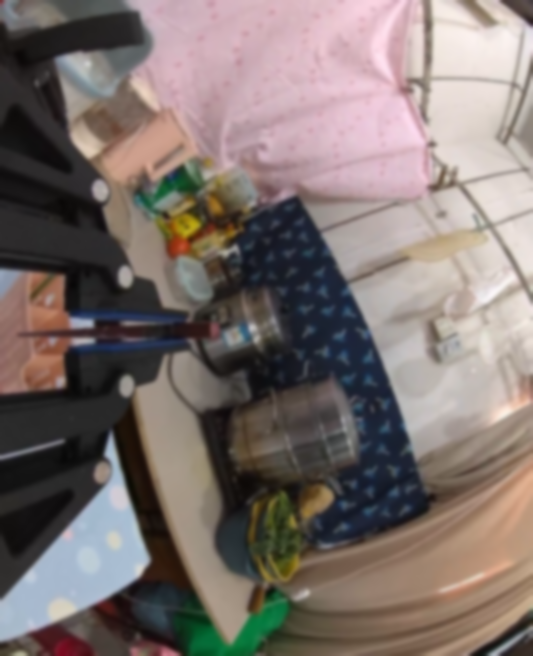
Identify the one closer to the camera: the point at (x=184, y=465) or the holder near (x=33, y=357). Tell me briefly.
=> The holder near (x=33, y=357), by the look of it.
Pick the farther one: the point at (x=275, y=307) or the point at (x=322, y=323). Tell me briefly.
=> It's the point at (x=322, y=323).
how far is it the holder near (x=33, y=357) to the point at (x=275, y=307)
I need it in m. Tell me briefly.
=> Best guess: 0.70 metres.
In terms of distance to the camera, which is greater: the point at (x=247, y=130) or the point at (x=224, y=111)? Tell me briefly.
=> The point at (x=247, y=130) is more distant.
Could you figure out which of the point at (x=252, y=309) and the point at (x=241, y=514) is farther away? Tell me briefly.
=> The point at (x=252, y=309) is further.
